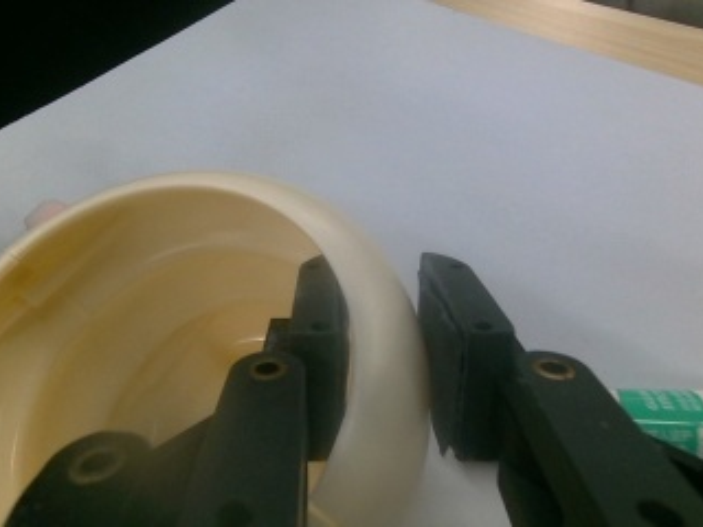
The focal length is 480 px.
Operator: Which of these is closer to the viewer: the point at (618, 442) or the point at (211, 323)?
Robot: the point at (618, 442)
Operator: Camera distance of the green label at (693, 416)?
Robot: around 15.9 cm
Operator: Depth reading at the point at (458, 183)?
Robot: around 27.1 cm
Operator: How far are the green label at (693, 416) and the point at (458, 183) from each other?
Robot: around 15.6 cm
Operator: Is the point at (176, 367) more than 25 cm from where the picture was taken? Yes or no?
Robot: no
